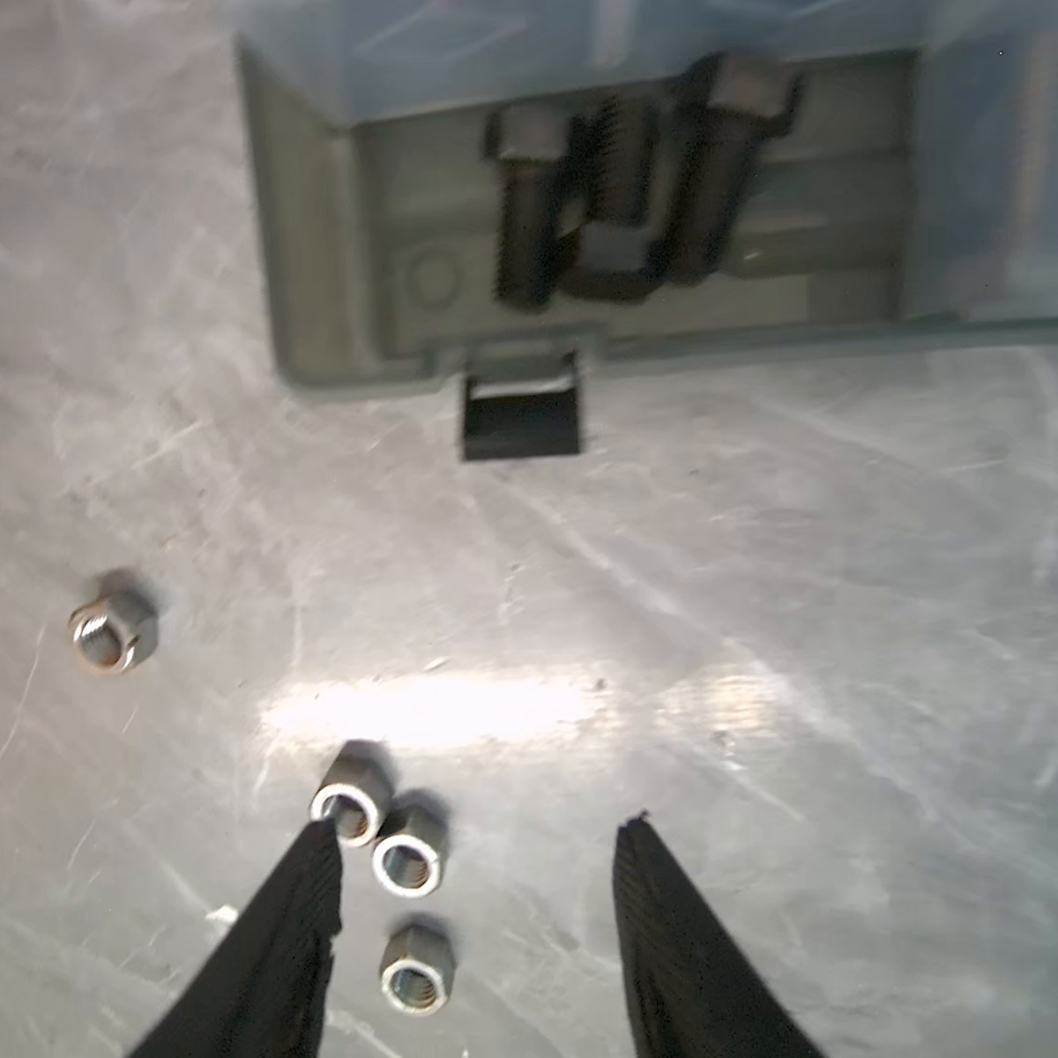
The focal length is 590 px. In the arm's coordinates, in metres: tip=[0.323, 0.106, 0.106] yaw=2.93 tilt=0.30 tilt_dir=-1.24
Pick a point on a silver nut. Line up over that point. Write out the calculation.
Silver nut: at (416, 975)
Spot straight below the gripper: (530, 624)
Gap right in the picture: about -0.037 m
Gap up in the picture: about -0.126 m
Picture right, in the arm's axes = (cos(yaw), sin(yaw)) = (cos(2.93), sin(2.93)) = (-0.978, 0.210)
Picture up, in the arm's axes = (-sin(yaw), cos(yaw)) = (-0.210, -0.978)
Move = gap right * picture right + gap up * picture up = -0.037 * (-0.978, 0.210) + (-0.126) * (-0.210, -0.978) = (0.063, 0.115) m
Target = tip + move = (0.323, 0.106) + (0.063, 0.115) = (0.386, 0.221) m
Length of the move = sqrt(0.063^2 + 0.115^2) = 0.131 m
Lined up before the move (within 0.02 m)? 0.131 >= 0.02, so no
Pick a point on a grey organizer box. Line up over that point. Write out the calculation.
Grey organizer box: at (1033, 174)
Spot straight below the gripper: (530, 624)
Gap right in the picture: about 0.089 m
Gap up in the picture: about 0.103 m
Picture right, in the arm's axes = (cos(yaw), sin(yaw)) = (cos(2.93), sin(2.93)) = (-0.978, 0.210)
Picture up, in the arm's axes = (-sin(yaw), cos(yaw)) = (-0.210, -0.978)
Move = gap right * picture right + gap up * picture up = 0.089 * (-0.978, 0.210) + 0.103 * (-0.210, -0.978) = (-0.109, -0.082) m
Target = tip + move = (0.323, 0.106) + (-0.109, -0.082) = (0.214, 0.024) m
Length of the move = sqrt((-0.109)^2 + (-0.082)^2) = 0.136 m
Lined up before the move (within 0.02 m)? 0.136 >= 0.02, so no
